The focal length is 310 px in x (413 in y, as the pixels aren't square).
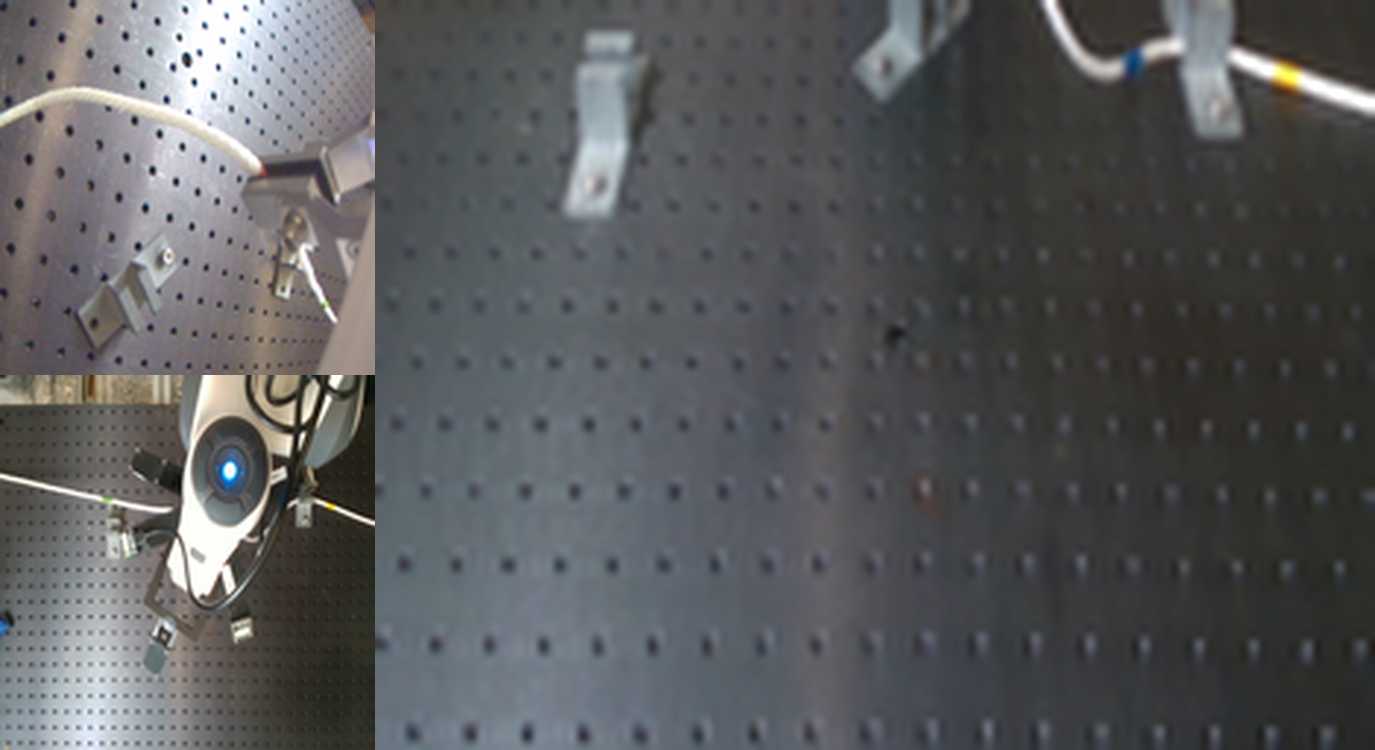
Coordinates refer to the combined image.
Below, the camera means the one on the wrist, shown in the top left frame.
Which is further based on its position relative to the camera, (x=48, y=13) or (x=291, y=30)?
(x=291, y=30)

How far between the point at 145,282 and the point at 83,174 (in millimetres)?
76

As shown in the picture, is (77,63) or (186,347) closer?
(77,63)

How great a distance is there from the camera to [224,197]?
0.994ft

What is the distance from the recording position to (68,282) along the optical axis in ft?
0.70

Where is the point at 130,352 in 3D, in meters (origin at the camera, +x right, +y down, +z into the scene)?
(-0.050, 0.103, 0.242)

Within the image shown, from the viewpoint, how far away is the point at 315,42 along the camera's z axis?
415 millimetres

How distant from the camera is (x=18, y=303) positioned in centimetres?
19.1

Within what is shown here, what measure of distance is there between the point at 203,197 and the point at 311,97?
221 millimetres

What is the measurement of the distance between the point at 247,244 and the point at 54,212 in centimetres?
19.9

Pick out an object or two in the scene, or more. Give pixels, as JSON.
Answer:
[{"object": "white cable", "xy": [133, 106]}]

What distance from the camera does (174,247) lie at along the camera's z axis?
0.27 m

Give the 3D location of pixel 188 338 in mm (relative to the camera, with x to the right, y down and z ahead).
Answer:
(-1, 105, 278)

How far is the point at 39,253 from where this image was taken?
0.20 m

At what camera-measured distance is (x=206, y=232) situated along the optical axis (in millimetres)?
290

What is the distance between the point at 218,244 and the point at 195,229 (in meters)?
0.03

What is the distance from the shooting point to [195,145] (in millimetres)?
282

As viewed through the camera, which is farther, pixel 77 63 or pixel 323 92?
pixel 323 92
